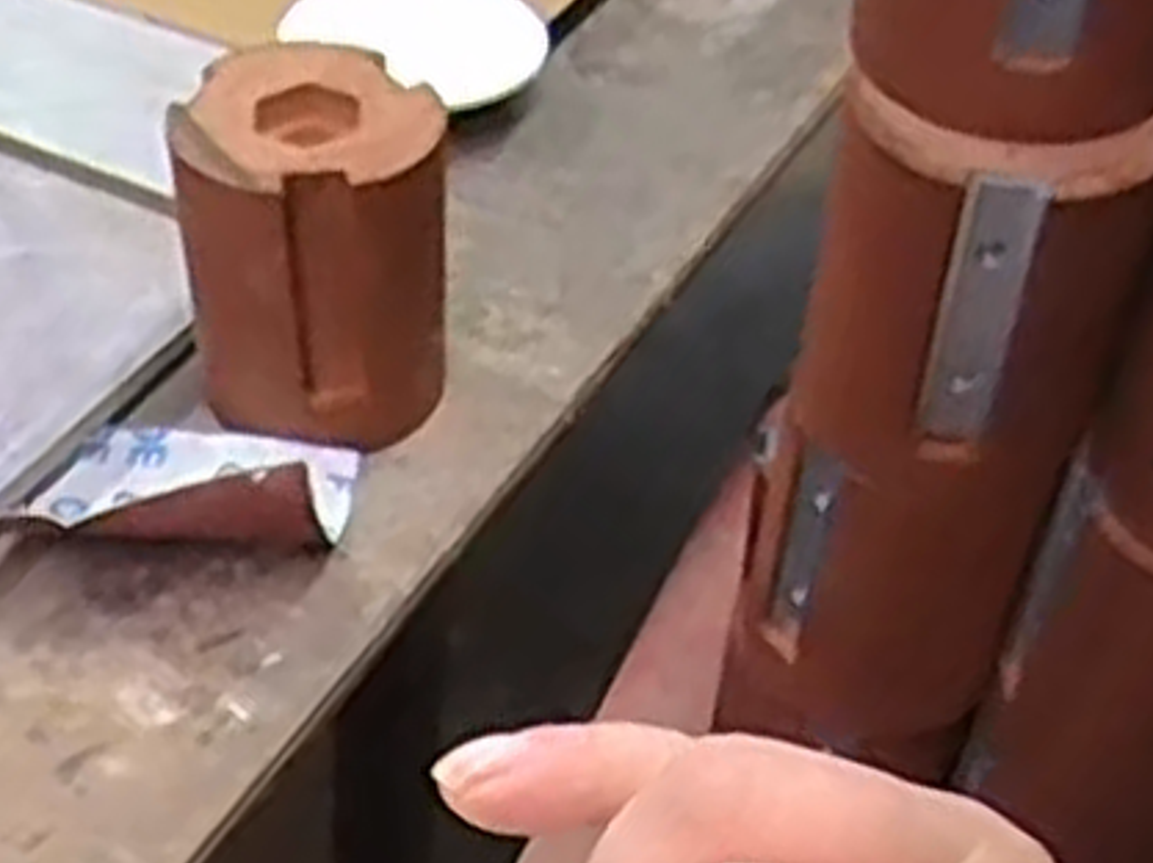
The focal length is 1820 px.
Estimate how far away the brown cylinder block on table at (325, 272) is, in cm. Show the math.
Opposite edges: (304, 43), (304, 443)
Actual size ≈ 12.2 cm
Size in pixels = 443 - 43 = 400 px
Distance from the camera = focal length * actual size / size in pixels = 1820 * 12.2 / 400 = 55.5 cm
